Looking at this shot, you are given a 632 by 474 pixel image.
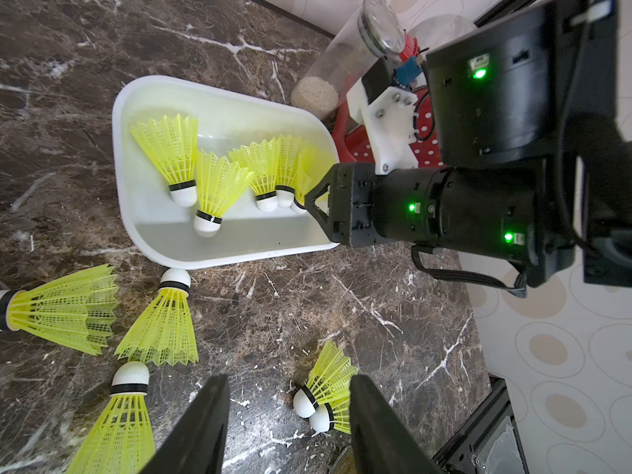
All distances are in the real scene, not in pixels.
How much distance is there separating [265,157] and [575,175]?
0.797ft

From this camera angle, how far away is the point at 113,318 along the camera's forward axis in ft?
0.70

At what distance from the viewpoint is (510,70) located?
12.1 centimetres

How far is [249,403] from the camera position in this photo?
0.906 ft

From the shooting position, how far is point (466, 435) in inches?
20.07

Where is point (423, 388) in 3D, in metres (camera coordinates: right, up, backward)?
(0.177, -0.239, -0.468)

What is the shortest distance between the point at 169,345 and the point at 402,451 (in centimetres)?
19.2

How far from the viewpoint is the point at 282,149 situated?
12.55 inches

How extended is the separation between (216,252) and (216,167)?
86mm

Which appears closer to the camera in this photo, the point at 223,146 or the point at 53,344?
the point at 53,344

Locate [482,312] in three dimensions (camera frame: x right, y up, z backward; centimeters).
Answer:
(39.4, -16.9, -68.3)

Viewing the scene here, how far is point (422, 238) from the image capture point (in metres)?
0.20

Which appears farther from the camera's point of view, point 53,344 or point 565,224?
point 53,344

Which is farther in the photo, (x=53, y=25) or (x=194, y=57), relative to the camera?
(x=194, y=57)

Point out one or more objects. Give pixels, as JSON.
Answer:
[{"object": "clear jar", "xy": [316, 94]}]

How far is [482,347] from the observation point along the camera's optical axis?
627mm

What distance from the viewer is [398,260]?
49.8cm

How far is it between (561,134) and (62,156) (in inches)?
13.51
